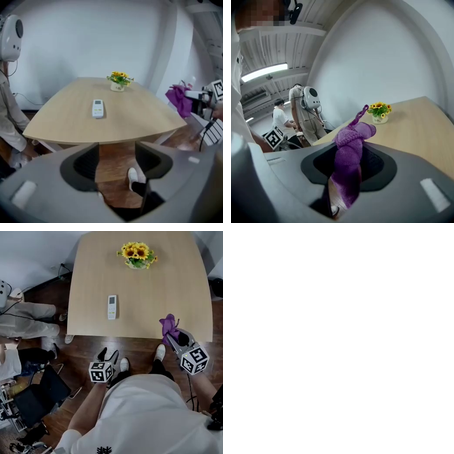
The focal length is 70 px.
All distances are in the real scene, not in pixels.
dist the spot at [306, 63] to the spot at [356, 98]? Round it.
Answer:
2.41 m
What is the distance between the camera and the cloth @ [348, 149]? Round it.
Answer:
0.08 m
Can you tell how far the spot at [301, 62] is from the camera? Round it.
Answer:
1.86 m
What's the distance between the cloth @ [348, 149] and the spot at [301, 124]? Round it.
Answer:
1.19 m
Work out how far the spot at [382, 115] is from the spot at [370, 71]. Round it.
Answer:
0.75 m
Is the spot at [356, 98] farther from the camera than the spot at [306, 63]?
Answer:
no
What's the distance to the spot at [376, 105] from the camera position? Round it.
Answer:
0.43 m
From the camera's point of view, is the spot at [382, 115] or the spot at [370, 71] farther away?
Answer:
the spot at [370, 71]
